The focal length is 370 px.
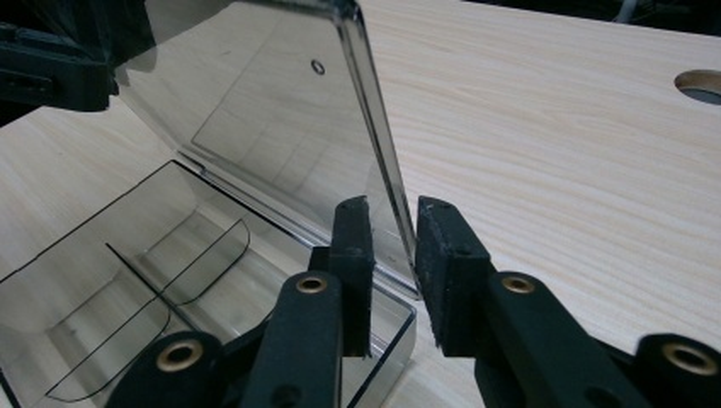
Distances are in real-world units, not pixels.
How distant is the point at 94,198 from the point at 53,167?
0.075m

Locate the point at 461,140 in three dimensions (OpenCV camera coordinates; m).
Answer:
(0.076, -0.047, 0.277)

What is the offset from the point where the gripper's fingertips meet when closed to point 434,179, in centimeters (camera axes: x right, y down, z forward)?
(4.3, -2.3, 14.3)

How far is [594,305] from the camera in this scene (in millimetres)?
185

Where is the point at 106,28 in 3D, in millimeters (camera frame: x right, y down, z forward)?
(-100, -69, 145)

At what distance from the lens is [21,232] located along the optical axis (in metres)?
0.272

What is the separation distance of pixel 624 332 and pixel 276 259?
0.611 feet

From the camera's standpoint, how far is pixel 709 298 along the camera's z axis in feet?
0.593

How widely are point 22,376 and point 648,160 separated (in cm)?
39.4

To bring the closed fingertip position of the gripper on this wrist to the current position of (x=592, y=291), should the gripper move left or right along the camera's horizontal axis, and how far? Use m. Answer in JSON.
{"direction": "right", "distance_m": 0.112}

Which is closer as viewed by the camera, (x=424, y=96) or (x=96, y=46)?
(x=96, y=46)

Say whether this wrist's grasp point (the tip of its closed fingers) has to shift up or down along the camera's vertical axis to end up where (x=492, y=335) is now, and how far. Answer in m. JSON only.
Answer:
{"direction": "down", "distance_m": 0.018}

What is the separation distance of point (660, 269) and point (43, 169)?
458 mm

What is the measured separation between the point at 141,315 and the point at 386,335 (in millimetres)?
141

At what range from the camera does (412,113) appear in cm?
30.6

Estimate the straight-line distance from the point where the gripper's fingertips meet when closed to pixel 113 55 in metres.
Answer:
0.146

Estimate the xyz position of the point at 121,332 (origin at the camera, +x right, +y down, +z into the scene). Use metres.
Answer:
(-0.134, 0.073, 0.206)

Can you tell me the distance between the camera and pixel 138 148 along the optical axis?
1.058ft

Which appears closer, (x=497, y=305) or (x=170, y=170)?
(x=497, y=305)

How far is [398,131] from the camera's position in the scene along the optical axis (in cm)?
29.4

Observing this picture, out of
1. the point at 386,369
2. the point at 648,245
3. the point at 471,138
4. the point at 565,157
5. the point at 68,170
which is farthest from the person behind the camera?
the point at 68,170

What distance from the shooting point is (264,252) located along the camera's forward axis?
0.751 feet

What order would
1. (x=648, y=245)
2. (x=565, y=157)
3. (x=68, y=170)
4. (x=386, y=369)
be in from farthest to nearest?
1. (x=68, y=170)
2. (x=565, y=157)
3. (x=648, y=245)
4. (x=386, y=369)

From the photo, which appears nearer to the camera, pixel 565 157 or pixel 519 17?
pixel 565 157

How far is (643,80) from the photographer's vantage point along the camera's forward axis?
0.297 m

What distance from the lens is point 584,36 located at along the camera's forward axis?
35.3 cm

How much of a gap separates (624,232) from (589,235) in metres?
0.020
